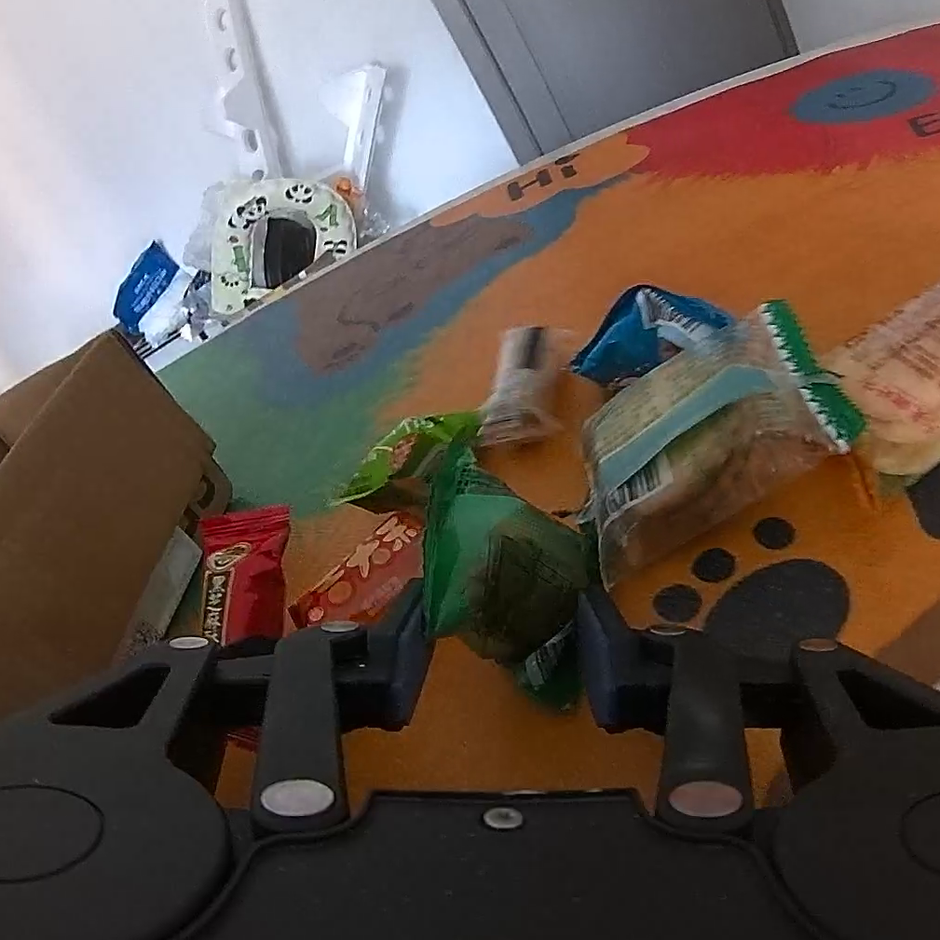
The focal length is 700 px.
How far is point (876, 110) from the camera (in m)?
0.327
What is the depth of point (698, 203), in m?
0.332
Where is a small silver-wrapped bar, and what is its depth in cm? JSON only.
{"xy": [522, 387], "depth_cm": 24.1}
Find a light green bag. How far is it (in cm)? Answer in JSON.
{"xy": [405, 456], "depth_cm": 22.9}
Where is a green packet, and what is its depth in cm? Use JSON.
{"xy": [500, 573], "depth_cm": 12.8}
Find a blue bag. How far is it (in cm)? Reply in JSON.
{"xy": [647, 335], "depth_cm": 22.1}
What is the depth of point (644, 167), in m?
0.399
